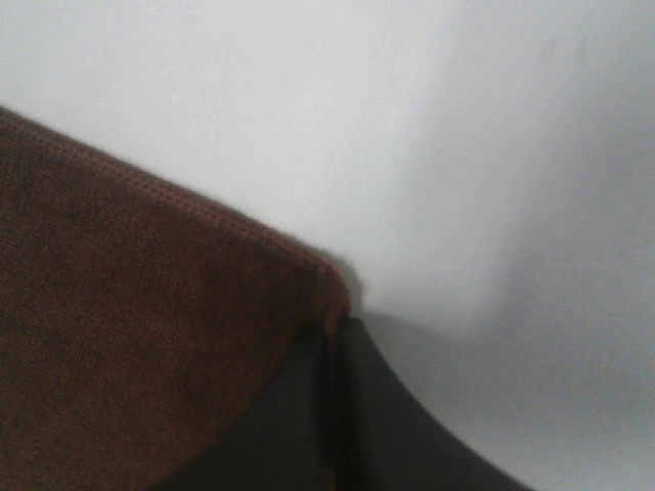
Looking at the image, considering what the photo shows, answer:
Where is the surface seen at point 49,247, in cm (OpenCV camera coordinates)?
(-7.2, 0.5, 13.4)

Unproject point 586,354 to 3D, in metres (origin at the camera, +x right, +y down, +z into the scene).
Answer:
(0.059, 0.029, 0.118)

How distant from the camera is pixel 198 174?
0.434 feet

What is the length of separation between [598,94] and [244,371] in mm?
105

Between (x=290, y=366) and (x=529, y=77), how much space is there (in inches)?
3.19

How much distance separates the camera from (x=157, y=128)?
0.438 feet

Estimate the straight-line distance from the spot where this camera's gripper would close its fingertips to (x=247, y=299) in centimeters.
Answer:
2.6

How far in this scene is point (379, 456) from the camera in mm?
68

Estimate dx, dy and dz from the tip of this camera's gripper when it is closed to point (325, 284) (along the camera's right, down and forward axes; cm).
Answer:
(-0.1, -1.7, 0.5)

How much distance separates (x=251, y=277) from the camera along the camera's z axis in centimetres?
12.8

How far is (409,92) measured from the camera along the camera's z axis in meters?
0.120

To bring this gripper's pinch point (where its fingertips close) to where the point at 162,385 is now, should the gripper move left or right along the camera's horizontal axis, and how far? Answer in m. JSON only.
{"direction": "left", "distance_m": 0.043}

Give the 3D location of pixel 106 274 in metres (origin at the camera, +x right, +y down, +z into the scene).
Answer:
(-0.057, 0.012, 0.133)

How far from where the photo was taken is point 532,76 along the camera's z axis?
0.376 feet

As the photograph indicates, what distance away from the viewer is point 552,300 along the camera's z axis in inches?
4.65

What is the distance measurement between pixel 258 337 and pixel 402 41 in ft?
0.262

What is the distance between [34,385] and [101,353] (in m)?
0.022

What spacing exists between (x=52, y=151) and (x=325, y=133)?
7.0 cm

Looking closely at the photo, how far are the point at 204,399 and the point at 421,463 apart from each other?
0.082m

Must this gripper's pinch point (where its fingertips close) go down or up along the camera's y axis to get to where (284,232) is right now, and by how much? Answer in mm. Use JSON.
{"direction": "up", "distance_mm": 30}

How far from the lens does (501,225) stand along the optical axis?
119 mm

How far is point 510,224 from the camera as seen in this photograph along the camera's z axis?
118mm

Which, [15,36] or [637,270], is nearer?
[637,270]
